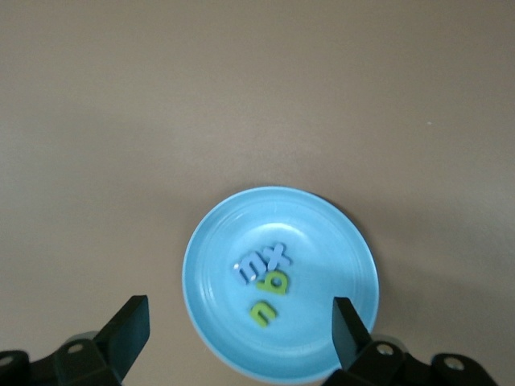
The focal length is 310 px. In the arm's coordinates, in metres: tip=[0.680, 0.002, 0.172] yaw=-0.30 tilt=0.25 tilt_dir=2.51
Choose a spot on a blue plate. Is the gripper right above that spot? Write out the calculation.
Blue plate: at (274, 251)
Where the gripper would land: (288, 254)
Gap right in the picture ~ -0.014 m
Gap up in the picture ~ 0.004 m
Picture right, in the arm's axes = (cos(yaw), sin(yaw)) = (cos(-0.30), sin(-0.30)) = (0.955, -0.296)
Picture up, in the arm's axes = (-sin(yaw), cos(yaw)) = (0.296, 0.955)
Move = gap right * picture right + gap up * picture up = -0.014 * (0.955, -0.296) + 0.004 * (0.296, 0.955) = (-0.012, 0.008) m
New position = tip + move = (0.680, 0.002) + (-0.012, 0.008) = (0.668, 0.010) m
Length of the move = sqrt((-0.012)**2 + 0.008**2) = 0.014 m
Lined up (within 0.02 m)? 0.014 < 0.02, so yes
